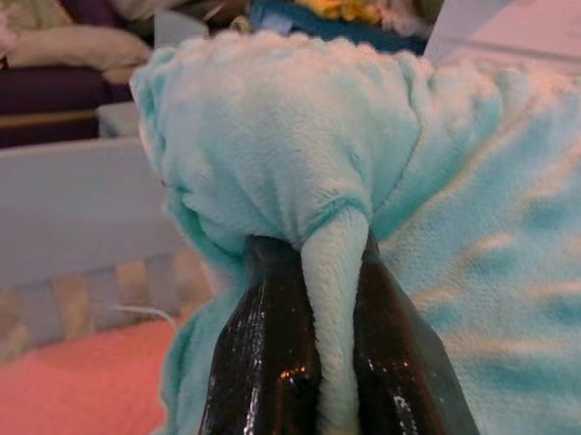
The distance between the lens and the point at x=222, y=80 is 10 centimetres.
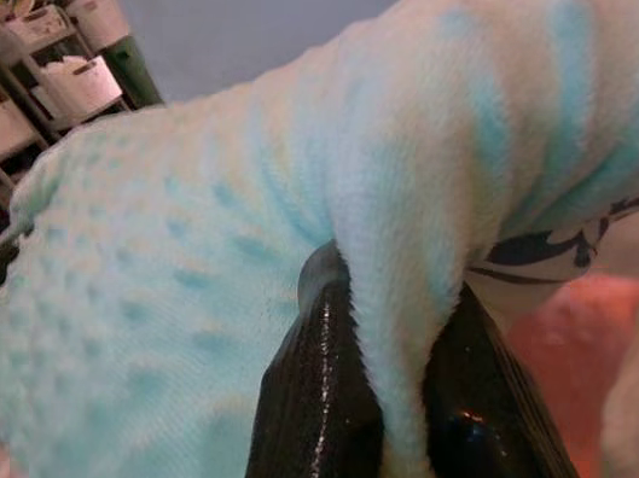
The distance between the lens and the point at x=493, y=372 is 6 centimetres.
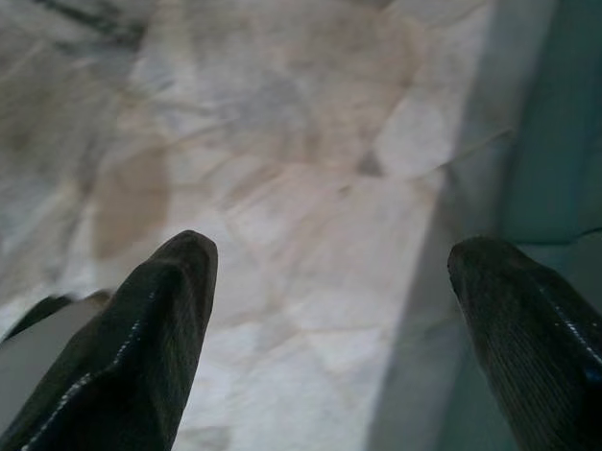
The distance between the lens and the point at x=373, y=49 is 77 centimetres.
